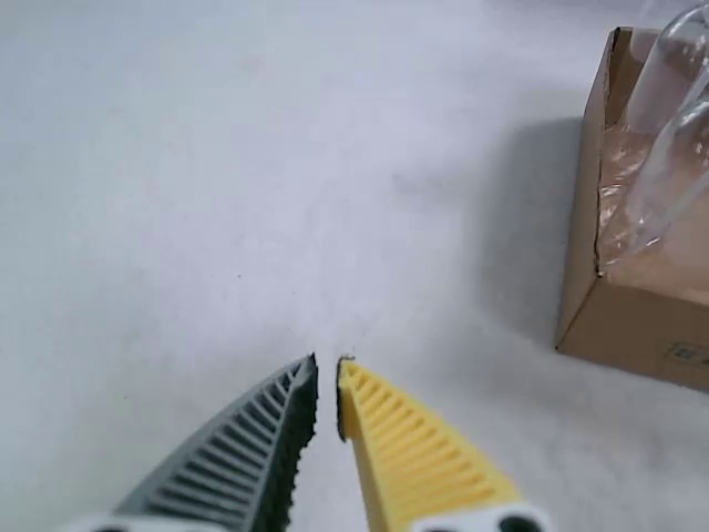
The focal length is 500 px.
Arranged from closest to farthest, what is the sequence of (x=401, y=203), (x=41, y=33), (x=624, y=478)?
(x=624, y=478) → (x=401, y=203) → (x=41, y=33)

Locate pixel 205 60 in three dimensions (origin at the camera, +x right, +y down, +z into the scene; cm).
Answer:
(-9.0, -12.3, 29.9)

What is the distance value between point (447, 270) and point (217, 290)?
0.097 meters

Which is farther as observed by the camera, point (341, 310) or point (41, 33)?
point (41, 33)

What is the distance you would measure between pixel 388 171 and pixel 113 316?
0.138m

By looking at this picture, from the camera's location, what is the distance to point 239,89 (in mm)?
283

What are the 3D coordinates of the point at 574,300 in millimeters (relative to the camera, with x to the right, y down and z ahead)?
(74, 12, 171)

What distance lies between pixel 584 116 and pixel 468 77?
0.221 feet

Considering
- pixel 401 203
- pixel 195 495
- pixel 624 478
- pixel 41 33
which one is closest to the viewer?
pixel 195 495

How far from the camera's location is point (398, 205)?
0.232 m

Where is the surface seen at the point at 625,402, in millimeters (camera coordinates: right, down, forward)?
(95, 48, 178)

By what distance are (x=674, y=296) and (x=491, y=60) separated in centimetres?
19.7

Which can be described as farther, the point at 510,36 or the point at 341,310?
the point at 510,36

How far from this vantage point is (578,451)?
16.9cm

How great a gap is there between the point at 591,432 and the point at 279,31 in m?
0.279

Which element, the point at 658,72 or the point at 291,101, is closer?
the point at 658,72

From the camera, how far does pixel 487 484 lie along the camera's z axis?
86 millimetres

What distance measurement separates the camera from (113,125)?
0.269 metres

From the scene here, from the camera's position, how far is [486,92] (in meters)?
0.275

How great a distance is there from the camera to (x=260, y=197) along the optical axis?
0.778 ft

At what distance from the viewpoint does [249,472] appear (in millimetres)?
87

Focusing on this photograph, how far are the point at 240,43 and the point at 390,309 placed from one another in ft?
0.674

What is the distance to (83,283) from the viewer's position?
0.701 feet
